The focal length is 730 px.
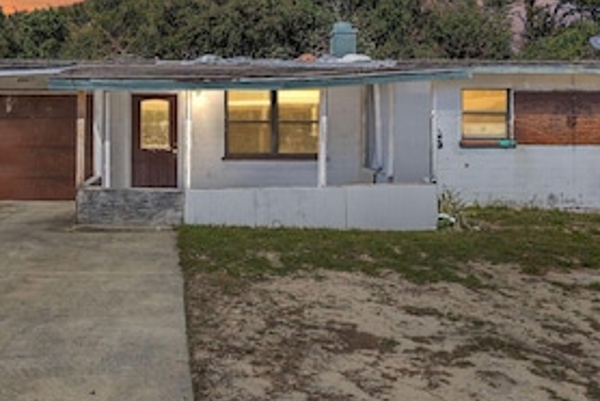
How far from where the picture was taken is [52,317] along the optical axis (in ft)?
22.1

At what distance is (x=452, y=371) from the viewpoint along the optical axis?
5910 mm

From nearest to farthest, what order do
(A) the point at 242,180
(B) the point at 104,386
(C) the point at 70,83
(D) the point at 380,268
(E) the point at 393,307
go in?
1. (B) the point at 104,386
2. (E) the point at 393,307
3. (D) the point at 380,268
4. (C) the point at 70,83
5. (A) the point at 242,180

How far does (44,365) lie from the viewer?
545cm

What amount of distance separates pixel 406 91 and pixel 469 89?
2.03 metres

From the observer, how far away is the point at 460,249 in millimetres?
11318

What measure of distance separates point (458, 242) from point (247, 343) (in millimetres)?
6235

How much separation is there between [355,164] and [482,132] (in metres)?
3.41

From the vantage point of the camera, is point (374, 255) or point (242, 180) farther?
point (242, 180)

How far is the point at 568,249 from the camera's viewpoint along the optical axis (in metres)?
11.8

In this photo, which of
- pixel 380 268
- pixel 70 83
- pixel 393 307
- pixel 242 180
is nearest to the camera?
pixel 393 307

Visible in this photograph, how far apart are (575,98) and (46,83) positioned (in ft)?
36.9

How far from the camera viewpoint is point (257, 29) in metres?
32.7

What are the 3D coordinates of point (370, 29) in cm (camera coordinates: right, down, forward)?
(313, -792, 3421)

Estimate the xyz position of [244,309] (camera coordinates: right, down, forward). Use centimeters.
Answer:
(-57, 107, 741)

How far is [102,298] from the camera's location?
756 centimetres

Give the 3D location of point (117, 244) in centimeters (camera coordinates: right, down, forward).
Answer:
(-268, 66, 1061)

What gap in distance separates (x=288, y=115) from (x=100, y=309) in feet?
25.9

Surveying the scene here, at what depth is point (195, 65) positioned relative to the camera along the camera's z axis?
14.9 m

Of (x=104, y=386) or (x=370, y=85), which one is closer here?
(x=104, y=386)

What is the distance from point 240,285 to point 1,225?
5.68 m

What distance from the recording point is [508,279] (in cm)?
960

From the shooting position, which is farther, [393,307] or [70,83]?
[70,83]
